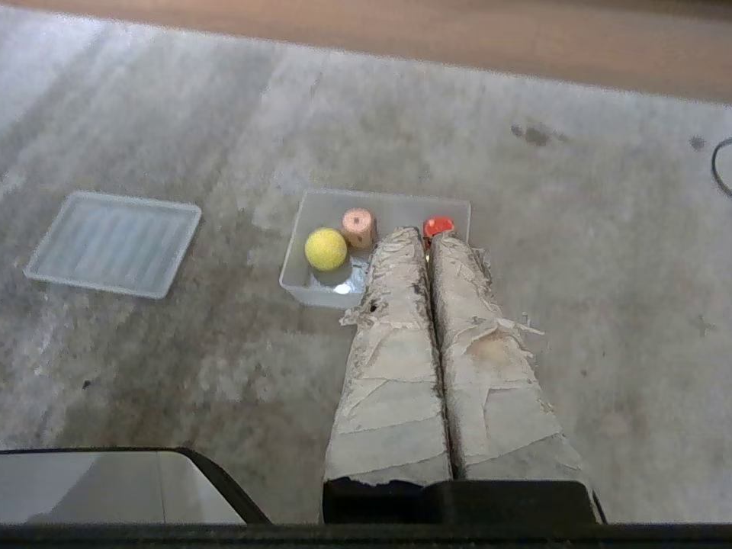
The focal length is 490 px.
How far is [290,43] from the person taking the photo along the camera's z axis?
109.1cm

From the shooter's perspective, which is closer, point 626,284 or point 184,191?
point 626,284

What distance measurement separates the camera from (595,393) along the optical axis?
0.67 metres

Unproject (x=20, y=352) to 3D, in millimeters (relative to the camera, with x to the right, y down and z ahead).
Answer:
(-551, 125, 800)

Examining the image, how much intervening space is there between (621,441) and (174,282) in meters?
0.71

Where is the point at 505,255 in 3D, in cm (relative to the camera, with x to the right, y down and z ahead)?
(22.5, -2.9, 78.3)

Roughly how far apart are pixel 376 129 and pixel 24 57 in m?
0.88

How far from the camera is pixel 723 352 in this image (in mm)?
679

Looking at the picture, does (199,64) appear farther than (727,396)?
Yes

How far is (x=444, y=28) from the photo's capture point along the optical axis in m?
1.07

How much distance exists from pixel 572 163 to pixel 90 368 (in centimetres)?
86.7

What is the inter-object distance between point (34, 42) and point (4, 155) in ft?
1.20

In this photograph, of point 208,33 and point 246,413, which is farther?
point 208,33

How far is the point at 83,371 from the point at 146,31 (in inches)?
32.43

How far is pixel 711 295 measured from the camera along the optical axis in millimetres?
717

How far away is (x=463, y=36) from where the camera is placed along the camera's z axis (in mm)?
1048

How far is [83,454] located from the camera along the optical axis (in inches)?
17.86

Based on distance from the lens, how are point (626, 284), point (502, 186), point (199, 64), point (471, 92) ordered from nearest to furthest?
point (626, 284), point (502, 186), point (471, 92), point (199, 64)

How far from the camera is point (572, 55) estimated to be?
989 millimetres

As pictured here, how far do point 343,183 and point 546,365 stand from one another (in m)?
0.46

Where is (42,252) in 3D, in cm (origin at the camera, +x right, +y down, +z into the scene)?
(-57.2, -3.9, 88.6)

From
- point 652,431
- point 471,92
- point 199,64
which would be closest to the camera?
point 652,431

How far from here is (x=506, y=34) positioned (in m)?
1.04
